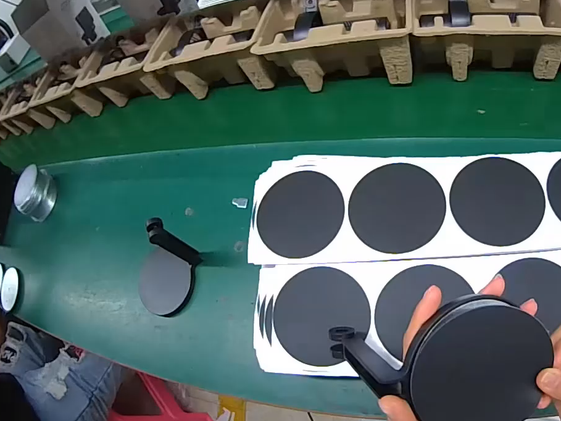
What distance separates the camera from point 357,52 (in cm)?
50.6

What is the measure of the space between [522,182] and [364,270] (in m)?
0.177

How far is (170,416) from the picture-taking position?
1.033 meters

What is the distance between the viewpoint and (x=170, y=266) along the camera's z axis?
518mm

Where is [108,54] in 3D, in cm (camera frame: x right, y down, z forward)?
(-39.4, -31.5, 70.7)

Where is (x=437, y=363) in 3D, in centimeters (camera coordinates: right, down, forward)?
(8.5, 9.0, 19.2)

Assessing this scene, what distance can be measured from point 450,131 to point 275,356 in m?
0.356

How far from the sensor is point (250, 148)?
0.562 meters

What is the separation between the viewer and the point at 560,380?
17.5cm

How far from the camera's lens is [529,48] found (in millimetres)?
408

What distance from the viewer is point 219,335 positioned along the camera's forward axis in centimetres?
45.2

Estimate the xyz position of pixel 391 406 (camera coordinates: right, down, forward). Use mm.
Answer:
(55, 111, 185)

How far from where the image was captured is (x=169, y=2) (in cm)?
69.3

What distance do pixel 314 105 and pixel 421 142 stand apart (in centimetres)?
18.4

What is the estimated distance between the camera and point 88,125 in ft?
2.653
